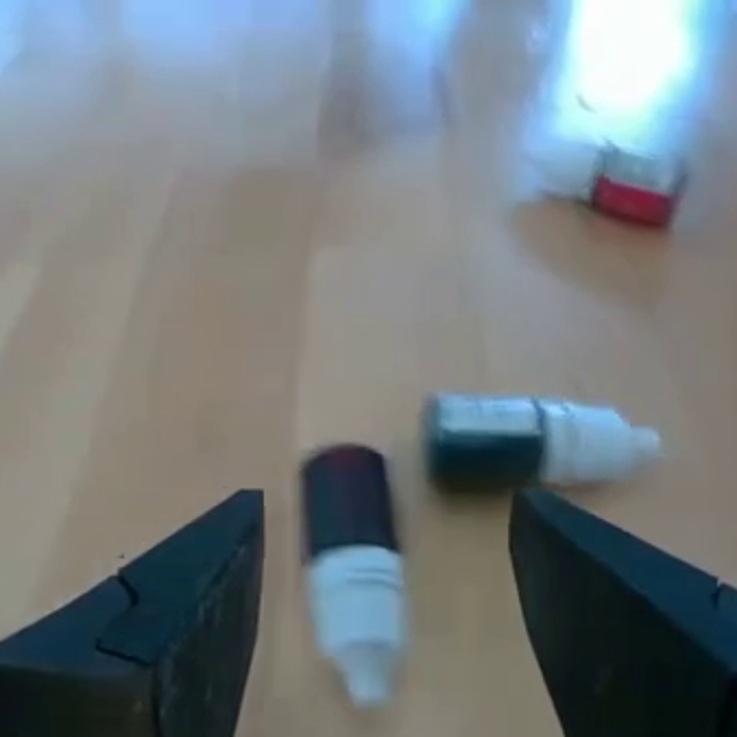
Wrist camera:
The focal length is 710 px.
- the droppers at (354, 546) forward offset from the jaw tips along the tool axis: 1.4cm
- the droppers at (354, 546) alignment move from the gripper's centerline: 0.1cm left, 1.3cm down
